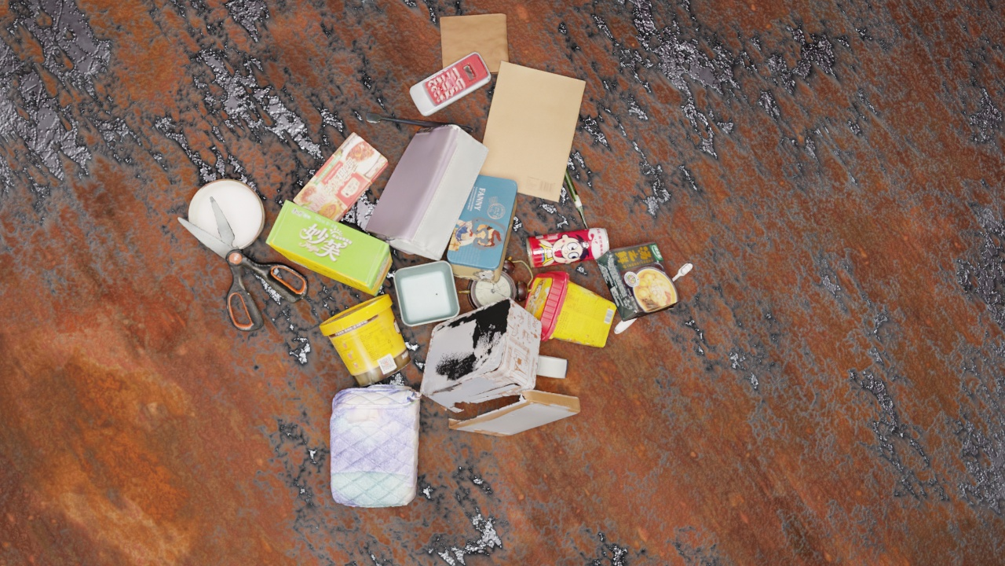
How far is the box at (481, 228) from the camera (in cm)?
116.6
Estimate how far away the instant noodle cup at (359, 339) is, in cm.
113.7
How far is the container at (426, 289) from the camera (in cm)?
115.0
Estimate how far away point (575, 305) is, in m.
1.123
